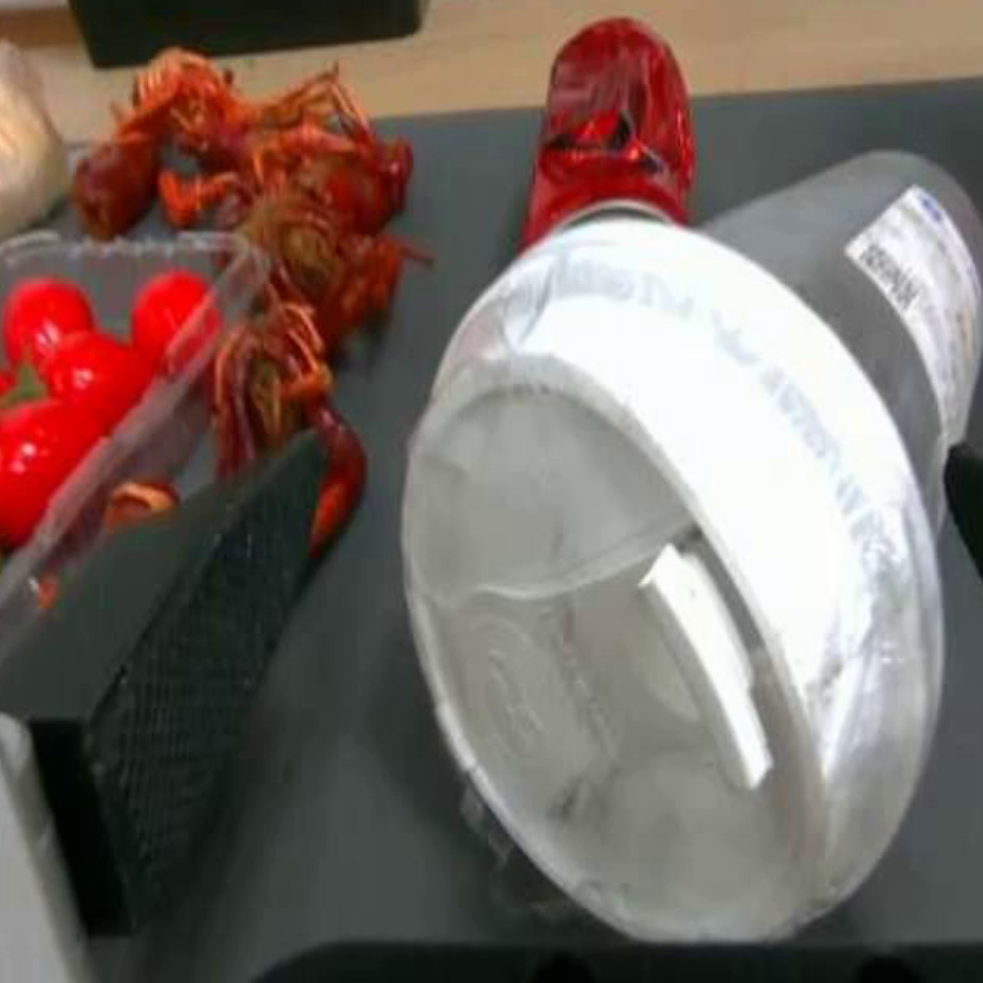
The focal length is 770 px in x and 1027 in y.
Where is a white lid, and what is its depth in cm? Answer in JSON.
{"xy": [670, 540], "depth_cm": 9.1}
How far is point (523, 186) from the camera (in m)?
0.347
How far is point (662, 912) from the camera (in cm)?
11.3
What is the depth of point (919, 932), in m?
0.132
